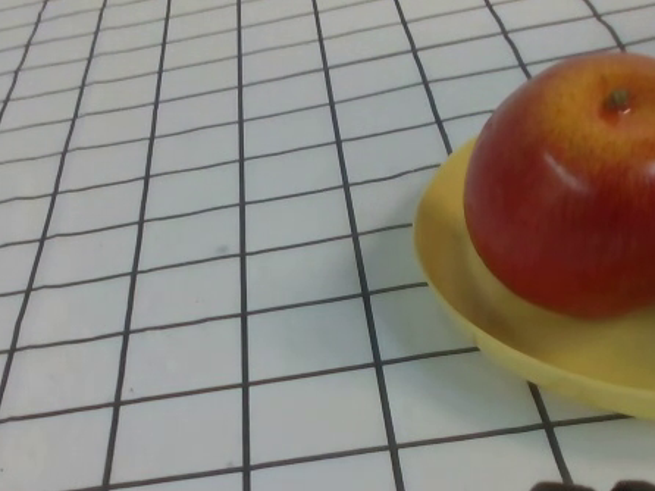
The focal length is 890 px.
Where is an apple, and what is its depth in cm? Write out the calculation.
Location: (596, 187)
Edges: (595, 55), (595, 316)
Span in pixels = 316 − 55 = 261 px
Physical span ≈ 8.1 cm
Depth = focal length × physical span ÷ span in pixels = 890 × 8.1 ÷ 261 = 27.6 cm
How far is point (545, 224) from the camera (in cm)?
27.0
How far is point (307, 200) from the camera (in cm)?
40.2
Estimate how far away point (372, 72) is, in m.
0.479
